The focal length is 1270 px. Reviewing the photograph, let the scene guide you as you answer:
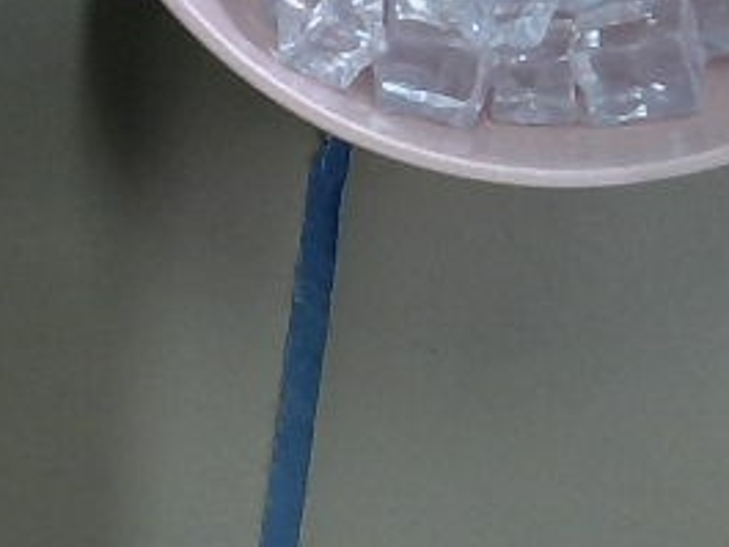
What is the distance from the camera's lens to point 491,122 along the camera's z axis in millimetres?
280

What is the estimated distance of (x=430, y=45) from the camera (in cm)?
27.9

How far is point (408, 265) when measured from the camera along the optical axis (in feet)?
1.122

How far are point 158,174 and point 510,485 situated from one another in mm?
126

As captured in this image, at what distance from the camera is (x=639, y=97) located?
0.925 ft

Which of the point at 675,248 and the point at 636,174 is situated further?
the point at 675,248

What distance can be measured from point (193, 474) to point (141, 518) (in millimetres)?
19

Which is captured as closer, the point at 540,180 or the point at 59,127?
the point at 540,180

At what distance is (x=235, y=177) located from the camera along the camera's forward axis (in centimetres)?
33.7

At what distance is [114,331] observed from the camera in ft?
1.111

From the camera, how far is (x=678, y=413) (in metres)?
0.350

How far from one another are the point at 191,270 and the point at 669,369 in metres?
0.130

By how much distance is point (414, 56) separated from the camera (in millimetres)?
279

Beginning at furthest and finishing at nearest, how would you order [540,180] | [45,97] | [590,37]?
[45,97]
[590,37]
[540,180]

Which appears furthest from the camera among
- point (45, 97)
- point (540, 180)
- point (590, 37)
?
point (45, 97)

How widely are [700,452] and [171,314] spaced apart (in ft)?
0.478

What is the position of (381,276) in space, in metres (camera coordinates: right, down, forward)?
(0.004, 0.001, 0.342)

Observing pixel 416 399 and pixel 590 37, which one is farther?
pixel 416 399

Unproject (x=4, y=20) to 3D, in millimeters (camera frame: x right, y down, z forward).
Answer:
(-96, -68, 330)

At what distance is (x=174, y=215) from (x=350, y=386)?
66 millimetres

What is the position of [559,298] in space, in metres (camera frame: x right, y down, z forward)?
(0.052, 0.006, 0.345)

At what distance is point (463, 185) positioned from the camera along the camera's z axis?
1.120 feet
